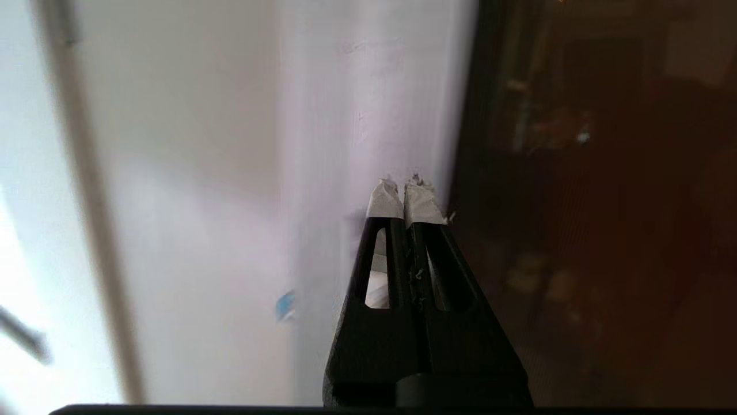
Q1. I need to know if the spot at pixel (331, 278) is closer than 23 inches to the camera.
A1. yes

Q2. Of the spot at pixel (26, 122) and the spot at pixel (246, 280), which lies nearer to the camera?
A2. Closer: the spot at pixel (246, 280)

Q3. Given the spot at pixel (164, 257) and the spot at pixel (203, 74), return the one closer to the camera.
A3. The spot at pixel (203, 74) is closer to the camera.

Q4. Measure the spot at pixel (331, 278) to the spot at pixel (203, 74), straight line. Use inches.
A4. The distance is about 12.0 inches.

Q5. Determine the distance from the spot at pixel (246, 280) to the spot at pixel (26, 122). Use inches.
A5. roughly 22.6 inches

Q6. What's farther from the viewpoint: the spot at pixel (187, 135) or the spot at pixel (306, 192)?
A6. The spot at pixel (187, 135), I'd say.

Q7. I'd like to know the distance between the spot at pixel (164, 257) and the spot at pixel (187, 135). Use inches.
A7. My estimate is 9.9 inches.

